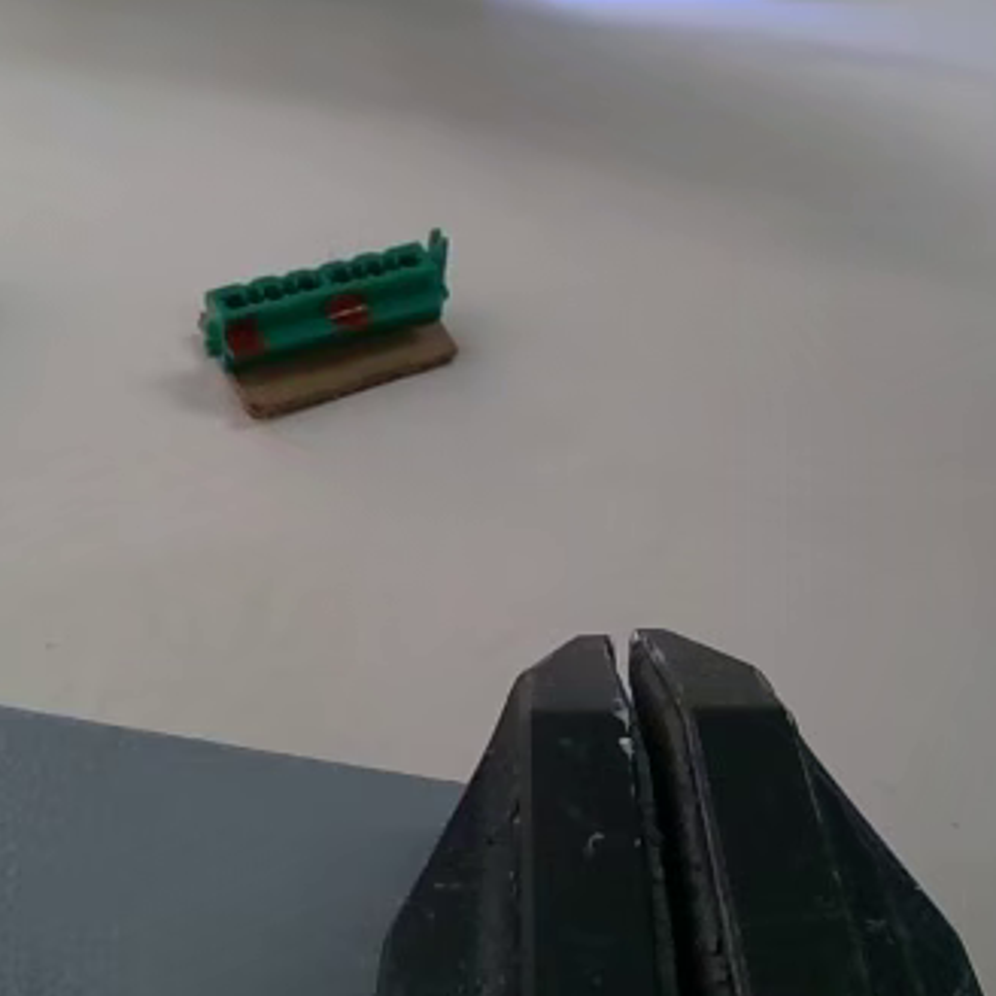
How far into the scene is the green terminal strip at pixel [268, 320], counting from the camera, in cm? approximately 19.2 cm
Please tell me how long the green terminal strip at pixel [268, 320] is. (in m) approximately 0.042 m
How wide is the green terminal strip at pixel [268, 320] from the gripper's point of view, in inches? approximately 0.5 in
